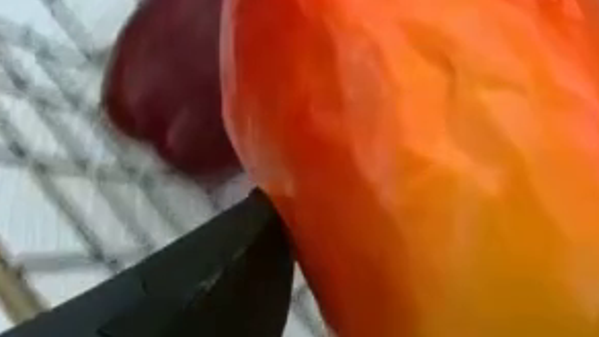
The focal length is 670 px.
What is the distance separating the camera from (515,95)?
0.070 meters

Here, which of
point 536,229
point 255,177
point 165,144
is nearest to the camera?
point 536,229

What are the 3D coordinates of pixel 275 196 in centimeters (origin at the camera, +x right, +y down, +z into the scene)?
(-0.3, 0.3, 8.9)

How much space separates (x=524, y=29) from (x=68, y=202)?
20.3cm

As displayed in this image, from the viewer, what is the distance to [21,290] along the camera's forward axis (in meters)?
0.117

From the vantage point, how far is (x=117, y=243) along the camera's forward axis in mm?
241

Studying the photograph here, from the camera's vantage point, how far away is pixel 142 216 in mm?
243

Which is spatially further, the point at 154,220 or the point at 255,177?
the point at 154,220

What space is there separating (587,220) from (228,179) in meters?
0.152

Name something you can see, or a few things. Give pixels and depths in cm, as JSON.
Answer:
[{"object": "red-and-orange mango", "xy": [462, 132], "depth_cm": 7.0}]

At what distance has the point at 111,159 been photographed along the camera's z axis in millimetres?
248

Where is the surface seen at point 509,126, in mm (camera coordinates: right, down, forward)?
(23, -4, 69)

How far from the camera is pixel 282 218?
9.5cm

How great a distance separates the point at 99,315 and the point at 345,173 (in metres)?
0.028

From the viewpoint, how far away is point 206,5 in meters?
0.194

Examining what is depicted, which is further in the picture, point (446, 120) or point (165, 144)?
point (165, 144)

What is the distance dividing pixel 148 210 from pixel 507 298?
0.190 m

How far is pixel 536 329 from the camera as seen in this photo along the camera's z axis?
6.6cm
